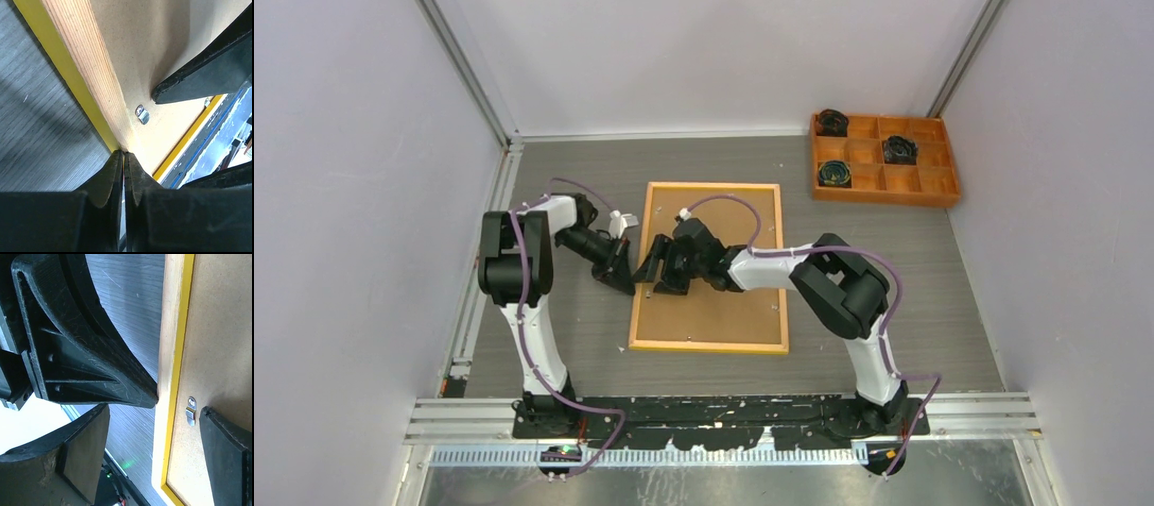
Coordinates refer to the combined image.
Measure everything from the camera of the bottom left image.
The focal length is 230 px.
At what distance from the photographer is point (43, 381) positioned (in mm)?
154

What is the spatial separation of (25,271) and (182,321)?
81mm

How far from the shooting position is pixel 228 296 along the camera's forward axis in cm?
10.6

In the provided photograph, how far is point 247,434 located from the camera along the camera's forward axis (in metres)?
0.087

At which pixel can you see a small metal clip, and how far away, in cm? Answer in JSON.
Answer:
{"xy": [191, 410], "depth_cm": 15.7}

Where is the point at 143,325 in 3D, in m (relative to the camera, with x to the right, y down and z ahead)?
(0.016, -0.046, 0.193)

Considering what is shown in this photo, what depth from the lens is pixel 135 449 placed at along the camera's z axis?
0.989 ft

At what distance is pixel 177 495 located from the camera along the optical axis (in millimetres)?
215

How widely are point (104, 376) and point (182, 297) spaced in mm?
73

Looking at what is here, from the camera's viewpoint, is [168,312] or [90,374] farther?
[90,374]

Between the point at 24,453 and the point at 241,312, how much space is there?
0.347ft

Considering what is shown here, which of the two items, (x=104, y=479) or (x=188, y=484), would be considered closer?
(x=188, y=484)

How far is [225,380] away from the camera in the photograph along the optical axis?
12.2 cm

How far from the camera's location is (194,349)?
0.443ft

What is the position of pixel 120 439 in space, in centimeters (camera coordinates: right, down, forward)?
(-0.7, 8.8, 33.8)

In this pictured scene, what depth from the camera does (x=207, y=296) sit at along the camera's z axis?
116 mm

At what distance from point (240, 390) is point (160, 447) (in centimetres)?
10.5

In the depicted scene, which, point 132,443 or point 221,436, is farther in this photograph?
point 132,443
